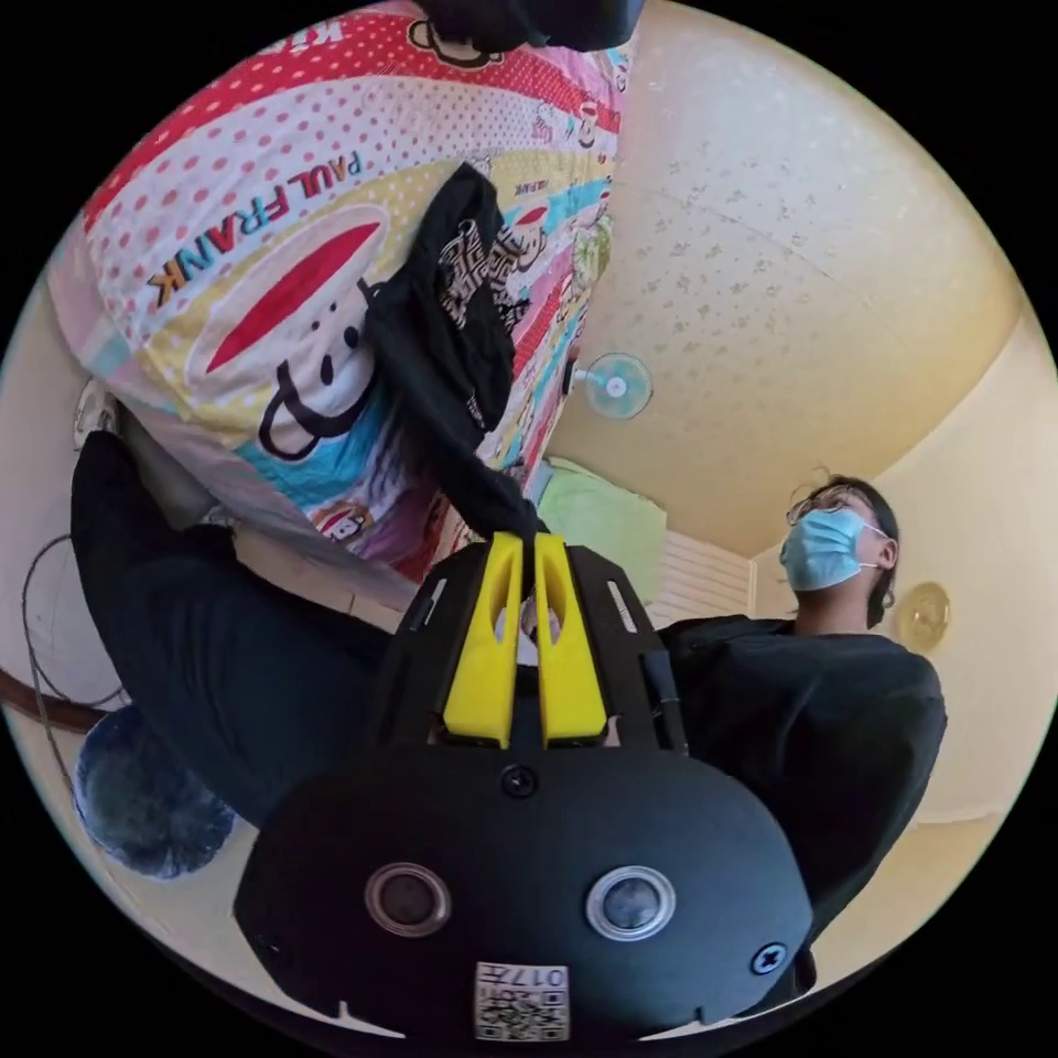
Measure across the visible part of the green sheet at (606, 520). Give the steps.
True size ≈ 101.2 cm
Opposite edges: (551, 479), (660, 561)
Size in the image = √((660 − 551)² + (561 − 479)²) = 136 px
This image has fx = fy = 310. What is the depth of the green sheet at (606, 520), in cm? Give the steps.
Distance from the camera = focal length × true size / size in the image = 310 × 101.2 / 136 = 230.7 cm
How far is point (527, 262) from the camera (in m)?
0.45
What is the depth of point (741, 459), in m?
1.67
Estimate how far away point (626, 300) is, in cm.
112.4
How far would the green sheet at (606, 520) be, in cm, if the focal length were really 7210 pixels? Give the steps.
Distance from the camera = focal length × true size / size in the image = 7210 × 101.2 / 136 = 5365.1 cm
